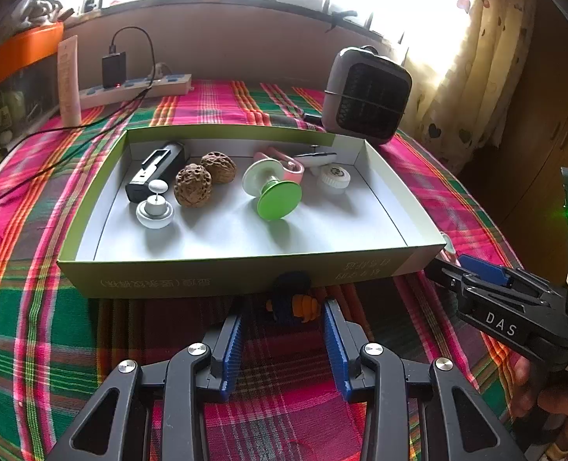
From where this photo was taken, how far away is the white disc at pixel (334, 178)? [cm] Approximately 19.9 centimetres
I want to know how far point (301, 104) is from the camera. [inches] Approximately 15.9 inches
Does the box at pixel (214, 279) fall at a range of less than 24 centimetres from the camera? Yes
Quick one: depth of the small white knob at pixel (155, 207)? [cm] Approximately 13.5 centimetres
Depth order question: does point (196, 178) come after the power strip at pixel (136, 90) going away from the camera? No
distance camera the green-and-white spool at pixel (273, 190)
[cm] Approximately 15.1 centimetres
